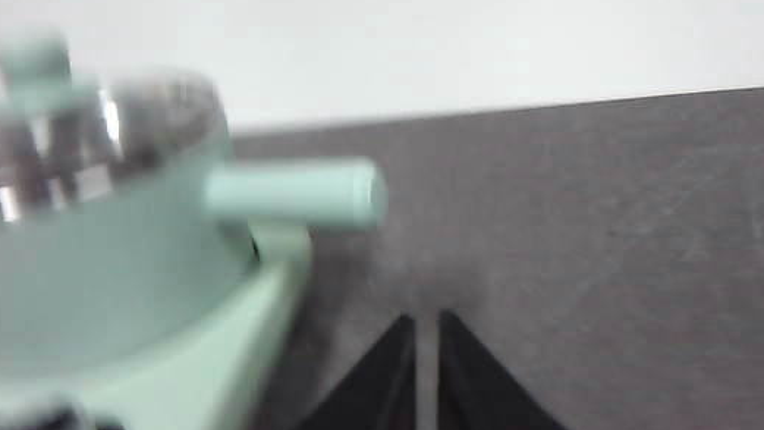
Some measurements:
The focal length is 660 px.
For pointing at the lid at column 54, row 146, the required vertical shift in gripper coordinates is down.
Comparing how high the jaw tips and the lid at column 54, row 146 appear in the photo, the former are lower.
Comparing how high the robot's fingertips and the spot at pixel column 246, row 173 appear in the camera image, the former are lower.
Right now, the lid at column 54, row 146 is 10.7 in from the gripper tips.
